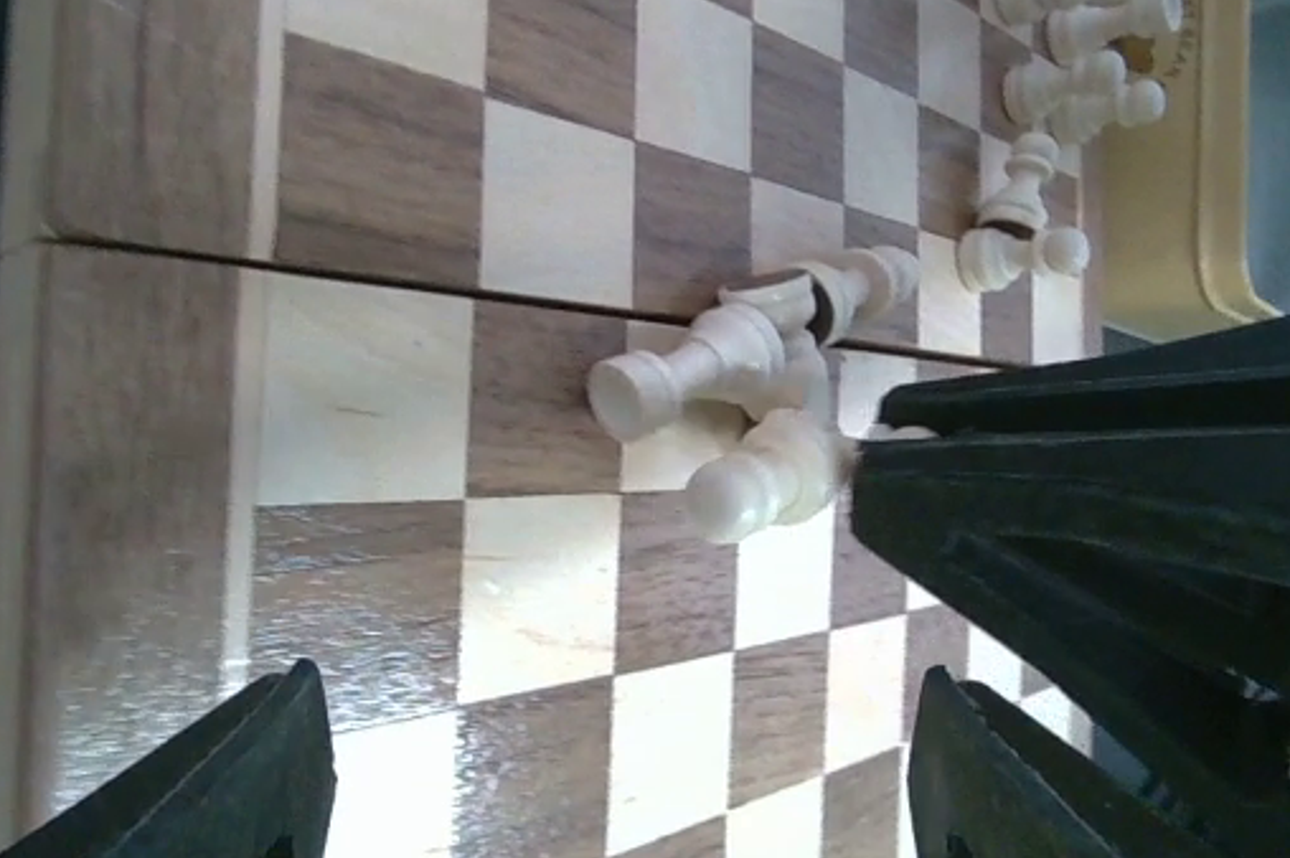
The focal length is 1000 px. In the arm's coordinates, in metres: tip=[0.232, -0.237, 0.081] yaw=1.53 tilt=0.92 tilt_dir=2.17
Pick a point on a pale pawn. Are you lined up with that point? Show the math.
Pale pawn: at (1154, 13)
Where the gripper would land if it went straight down: (358, 652)
Gap right in the image ≈ 0.211 m
Gap up in the image ≈ 0.141 m
Image right, in the arm's axes = (cos(yaw), sin(yaw)) = (cos(1.53), sin(1.53)) = (0.041, 0.999)
Image up, in the arm's axes = (-sin(yaw), cos(yaw)) = (-0.999, 0.041)
Move = gap right · image right + gap up · image up = 0.211 · (0.041, 0.999) + 0.141 · (-0.999, 0.041) = (-0.132, 0.217) m
New position = tip + move = (0.232, -0.237) + (-0.132, 0.217) = (0.100, -0.020) m
Distance to move = √((-0.132)² + 0.217²) = 0.254 m
Lined up (within 0.02 m)? 0.254 ≥ 0.02, so no
